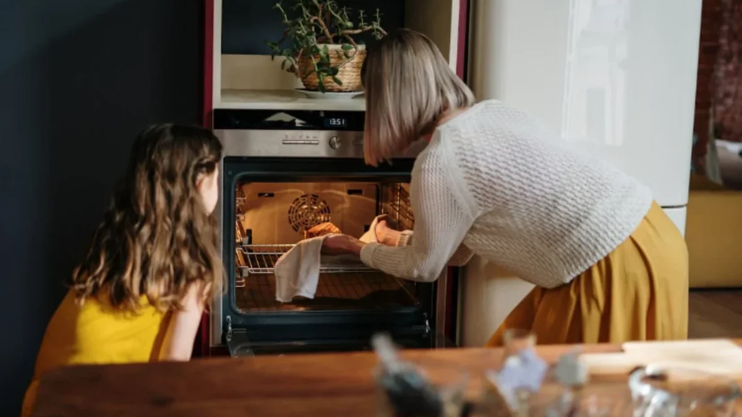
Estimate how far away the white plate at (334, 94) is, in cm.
255.5
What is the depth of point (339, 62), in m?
2.57
